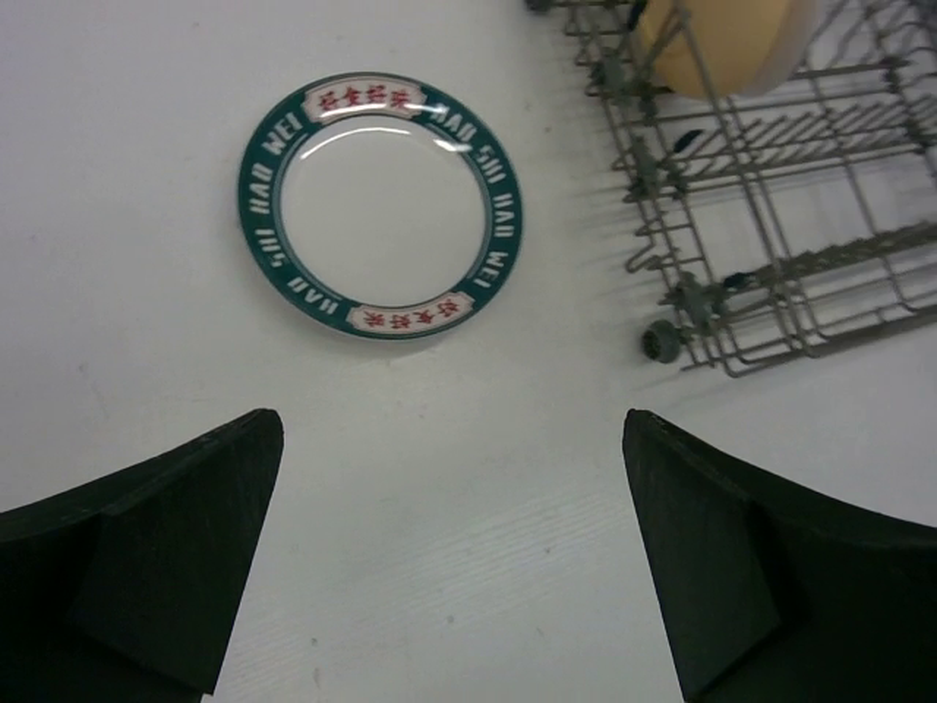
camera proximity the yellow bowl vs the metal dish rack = yellow bowl
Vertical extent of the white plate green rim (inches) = 1.4
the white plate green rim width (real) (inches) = 7.8
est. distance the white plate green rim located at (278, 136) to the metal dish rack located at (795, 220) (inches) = 18.6
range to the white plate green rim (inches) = 15.5
